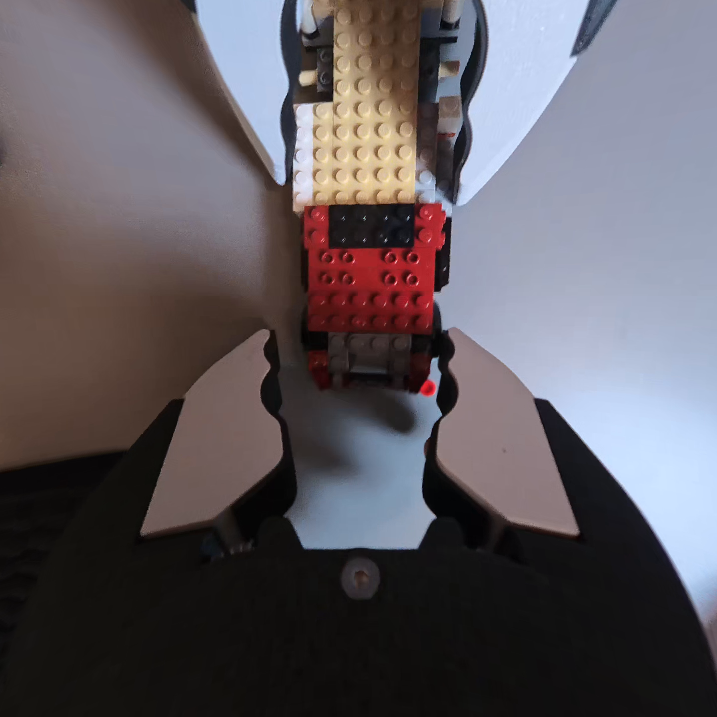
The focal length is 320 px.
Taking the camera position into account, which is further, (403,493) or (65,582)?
(403,493)

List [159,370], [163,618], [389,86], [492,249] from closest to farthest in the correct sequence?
[163,618] < [389,86] < [492,249] < [159,370]

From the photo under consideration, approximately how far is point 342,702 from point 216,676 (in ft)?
0.053

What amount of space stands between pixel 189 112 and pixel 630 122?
192 mm

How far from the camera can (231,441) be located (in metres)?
0.077

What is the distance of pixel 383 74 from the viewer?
0.392ft

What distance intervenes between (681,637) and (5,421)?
267 mm

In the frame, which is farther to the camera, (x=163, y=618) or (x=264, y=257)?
(x=264, y=257)

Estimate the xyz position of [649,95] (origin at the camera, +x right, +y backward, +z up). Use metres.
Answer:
(0.120, -0.130, 0.108)

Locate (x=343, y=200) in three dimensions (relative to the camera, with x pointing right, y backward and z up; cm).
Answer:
(-0.6, -12.5, 6.2)

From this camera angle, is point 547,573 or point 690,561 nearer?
point 547,573

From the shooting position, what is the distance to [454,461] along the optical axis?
0.237 feet

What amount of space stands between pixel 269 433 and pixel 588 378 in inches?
5.65

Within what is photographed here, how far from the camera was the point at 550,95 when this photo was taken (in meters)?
0.088

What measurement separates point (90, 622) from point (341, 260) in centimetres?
11.3

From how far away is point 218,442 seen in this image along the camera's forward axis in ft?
0.254

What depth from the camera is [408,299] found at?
4.88 inches

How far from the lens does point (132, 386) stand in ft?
0.544

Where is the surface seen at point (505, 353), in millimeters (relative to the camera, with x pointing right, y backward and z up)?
(68, -148, 2)

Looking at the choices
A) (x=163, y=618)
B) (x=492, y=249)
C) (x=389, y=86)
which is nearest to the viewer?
(x=163, y=618)

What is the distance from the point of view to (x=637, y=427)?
0.147 meters

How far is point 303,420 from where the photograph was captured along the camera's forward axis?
0.527 feet

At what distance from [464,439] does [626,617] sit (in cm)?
3.8
